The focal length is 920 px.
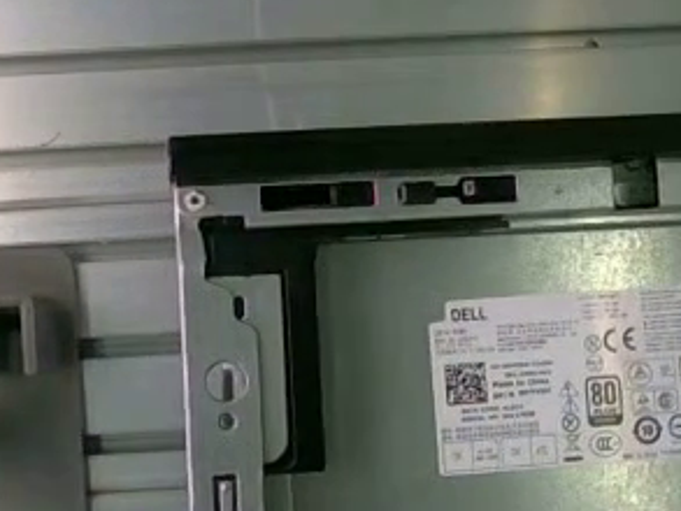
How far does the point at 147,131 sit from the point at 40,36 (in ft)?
0.197

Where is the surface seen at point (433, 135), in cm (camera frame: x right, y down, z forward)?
(2.1, -2.8, 22.1)

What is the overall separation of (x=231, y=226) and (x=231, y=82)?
0.610 ft

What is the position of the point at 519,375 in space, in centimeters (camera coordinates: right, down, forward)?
(4.3, 2.9, 23.1)

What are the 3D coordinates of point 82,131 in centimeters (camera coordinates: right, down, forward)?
(-10.8, -5.2, 37.5)

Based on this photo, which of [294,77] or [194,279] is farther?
[294,77]

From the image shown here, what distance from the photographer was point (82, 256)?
1.218 ft

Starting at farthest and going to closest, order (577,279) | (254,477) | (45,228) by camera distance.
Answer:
(45,228) > (577,279) > (254,477)

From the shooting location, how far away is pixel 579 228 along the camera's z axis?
0.235m

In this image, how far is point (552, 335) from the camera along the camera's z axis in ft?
0.764

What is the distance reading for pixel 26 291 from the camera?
0.362 m

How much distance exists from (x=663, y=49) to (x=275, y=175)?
0.261 m

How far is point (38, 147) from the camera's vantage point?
0.371m

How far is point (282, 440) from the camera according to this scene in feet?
0.686

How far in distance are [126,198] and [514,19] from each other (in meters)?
0.181

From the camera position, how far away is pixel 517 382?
231 mm

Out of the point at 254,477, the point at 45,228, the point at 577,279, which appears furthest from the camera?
the point at 45,228

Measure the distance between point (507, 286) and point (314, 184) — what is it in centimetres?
5.5

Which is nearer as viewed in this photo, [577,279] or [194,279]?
[194,279]

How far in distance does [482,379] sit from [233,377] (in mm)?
63

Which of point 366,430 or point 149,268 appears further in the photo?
point 149,268

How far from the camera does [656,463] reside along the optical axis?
23.5 centimetres

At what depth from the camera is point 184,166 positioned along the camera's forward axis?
210 mm
